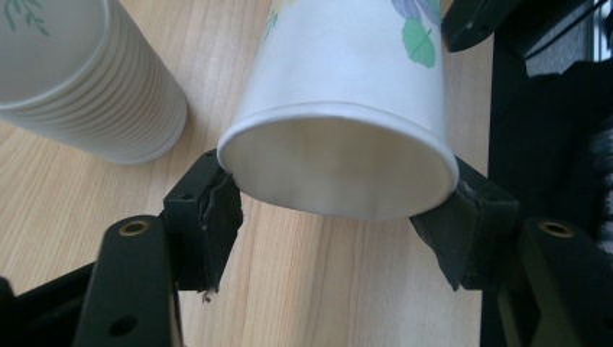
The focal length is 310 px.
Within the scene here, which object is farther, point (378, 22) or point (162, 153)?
point (162, 153)

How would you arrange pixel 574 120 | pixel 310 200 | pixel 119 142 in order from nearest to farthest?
1. pixel 310 200
2. pixel 119 142
3. pixel 574 120

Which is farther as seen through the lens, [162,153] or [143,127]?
[162,153]

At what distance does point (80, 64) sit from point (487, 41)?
0.893ft

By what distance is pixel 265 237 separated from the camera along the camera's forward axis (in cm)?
20.7

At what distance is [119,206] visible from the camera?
20.4 cm

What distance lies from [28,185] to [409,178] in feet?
0.786

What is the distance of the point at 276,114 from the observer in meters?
0.066

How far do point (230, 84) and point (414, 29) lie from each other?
0.170 meters

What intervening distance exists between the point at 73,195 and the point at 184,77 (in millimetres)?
107

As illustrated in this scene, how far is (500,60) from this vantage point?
0.332 m

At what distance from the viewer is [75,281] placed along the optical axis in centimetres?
6.7

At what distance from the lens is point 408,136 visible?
6.6cm

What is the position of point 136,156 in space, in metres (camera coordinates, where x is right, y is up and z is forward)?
(-0.104, 0.010, 0.192)

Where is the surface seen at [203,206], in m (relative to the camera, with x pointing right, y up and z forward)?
(-0.026, -0.008, 0.077)

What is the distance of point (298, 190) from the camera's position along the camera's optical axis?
99 mm

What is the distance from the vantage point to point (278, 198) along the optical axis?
0.337ft

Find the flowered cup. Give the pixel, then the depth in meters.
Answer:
(346, 109), 0.063 meters
